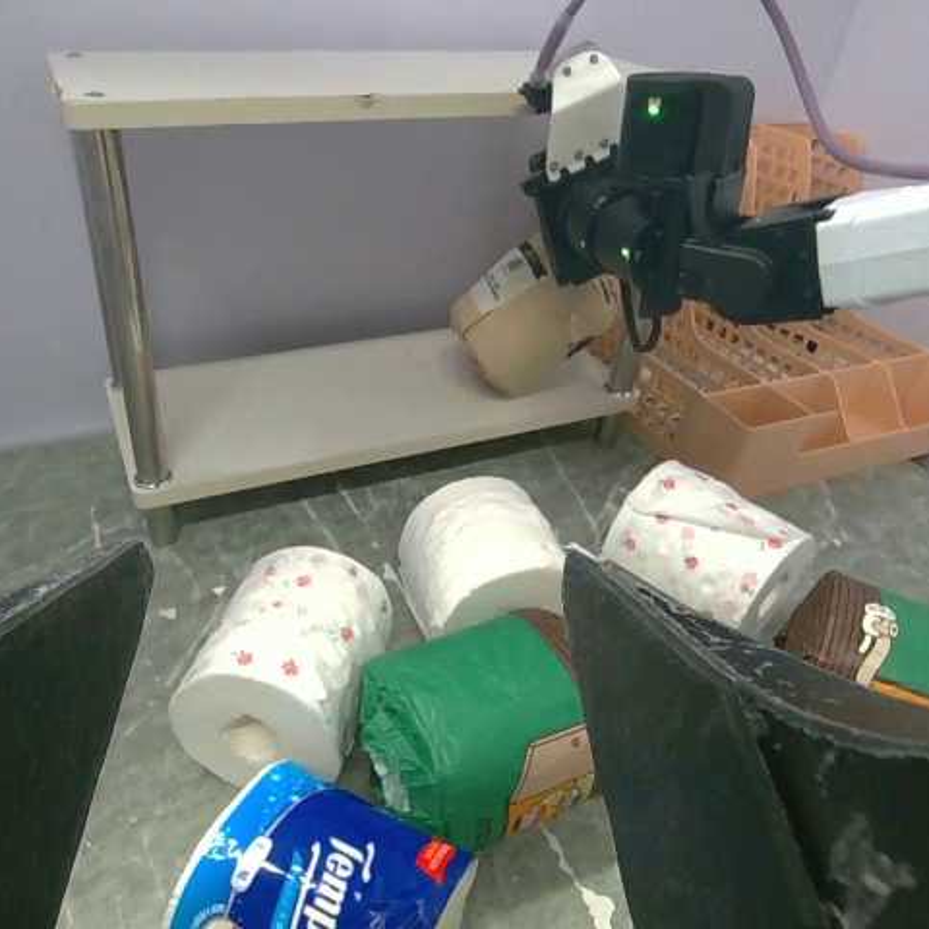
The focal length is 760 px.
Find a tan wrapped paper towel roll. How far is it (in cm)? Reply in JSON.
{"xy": [525, 320], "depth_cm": 64.6}
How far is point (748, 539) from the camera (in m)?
0.53
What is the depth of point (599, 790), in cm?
44.8
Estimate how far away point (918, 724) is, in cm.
6.6
